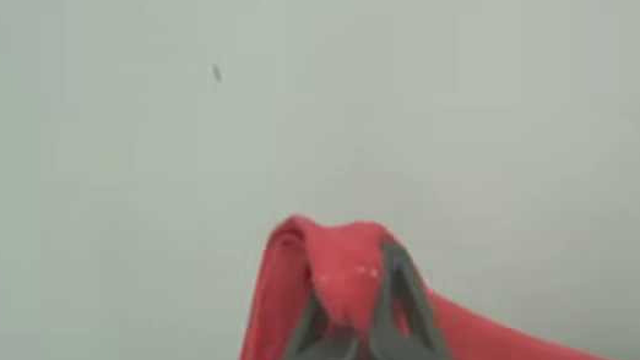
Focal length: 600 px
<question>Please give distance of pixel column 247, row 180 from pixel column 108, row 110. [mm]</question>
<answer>Approx. 103 millimetres</answer>
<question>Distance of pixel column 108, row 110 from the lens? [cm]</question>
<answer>Approx. 39.9 centimetres</answer>
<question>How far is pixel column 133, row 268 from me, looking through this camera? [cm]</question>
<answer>Approx. 43.2 centimetres</answer>
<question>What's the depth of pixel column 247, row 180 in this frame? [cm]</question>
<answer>Approx. 43.7 centimetres</answer>
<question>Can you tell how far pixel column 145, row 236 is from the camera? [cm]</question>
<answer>Approx. 42.9 centimetres</answer>
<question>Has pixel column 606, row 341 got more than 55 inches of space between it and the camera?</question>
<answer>Nope</answer>
